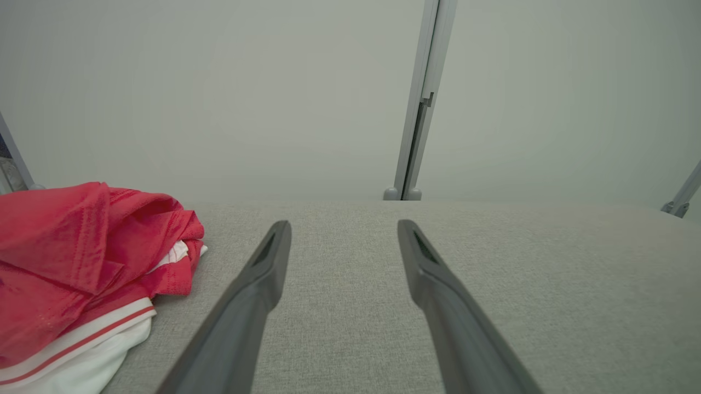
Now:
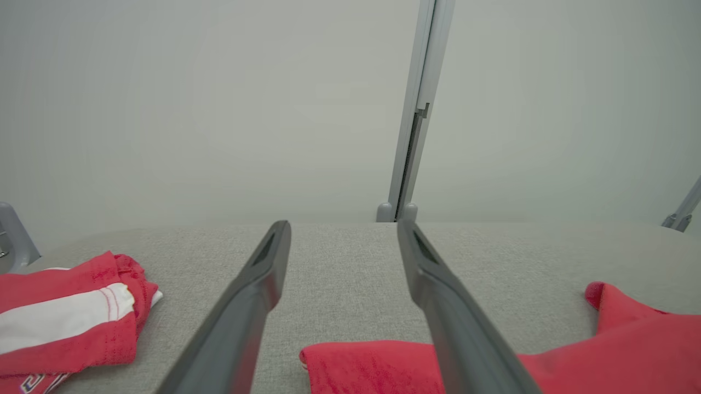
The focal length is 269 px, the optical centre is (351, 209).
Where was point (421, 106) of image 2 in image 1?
[426, 95]
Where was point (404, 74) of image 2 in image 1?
[411, 65]
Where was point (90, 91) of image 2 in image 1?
[121, 81]
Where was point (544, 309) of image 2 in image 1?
[527, 265]
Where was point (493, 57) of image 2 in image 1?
[495, 49]
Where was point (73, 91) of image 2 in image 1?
[105, 81]
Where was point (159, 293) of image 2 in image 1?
[205, 247]
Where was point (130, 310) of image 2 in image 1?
[185, 254]
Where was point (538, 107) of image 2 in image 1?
[537, 97]
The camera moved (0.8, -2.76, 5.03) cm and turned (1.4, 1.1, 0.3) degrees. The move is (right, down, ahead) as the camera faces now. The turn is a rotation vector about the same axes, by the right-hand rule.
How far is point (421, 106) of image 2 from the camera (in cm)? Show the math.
In image 1: (426, 95)
Lens distortion: small
Corrected for the turn = (426, 95) rotated by (-1.4, -1.1, -0.3) degrees = (419, 103)
Disparity in y = 103 − 106 = -3 px, too small to triangulate
Depth ≈ 63.5 cm
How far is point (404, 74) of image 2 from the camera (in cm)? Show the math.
In image 1: (411, 65)
Lens distortion: small
Corrected for the turn = (411, 65) rotated by (-1.4, -1.1, -0.3) degrees = (404, 74)
Disparity in x = 404 − 404 = 0 px, too small to triangulate
Depth ≈ 59.3 cm
